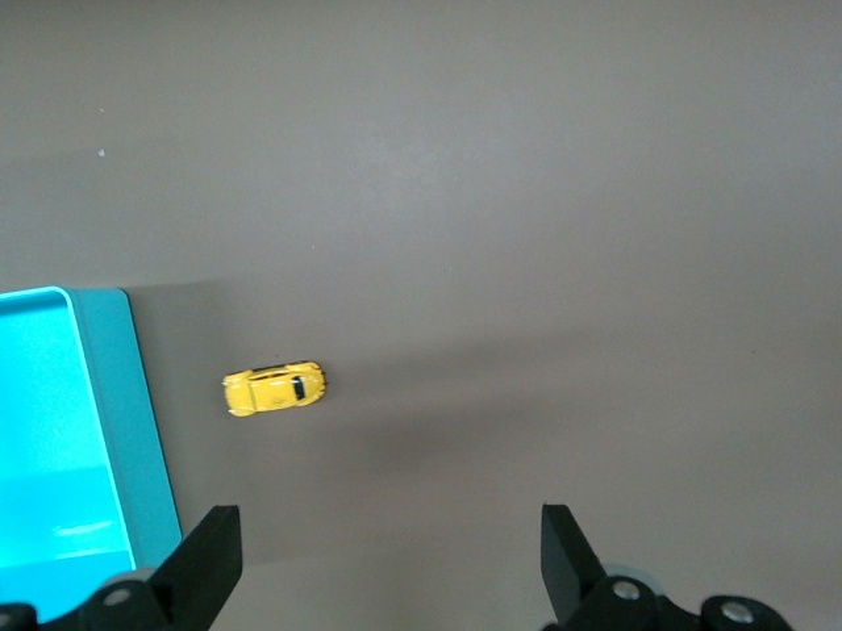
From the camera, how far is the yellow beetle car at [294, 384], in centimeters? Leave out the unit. 53.1
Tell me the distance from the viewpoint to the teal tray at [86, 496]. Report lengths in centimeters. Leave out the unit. 58.3
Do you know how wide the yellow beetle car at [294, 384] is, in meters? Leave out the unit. 0.046
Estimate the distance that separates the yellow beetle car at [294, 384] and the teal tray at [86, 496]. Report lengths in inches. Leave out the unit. 11.5
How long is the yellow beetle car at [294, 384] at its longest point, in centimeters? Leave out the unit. 10.2
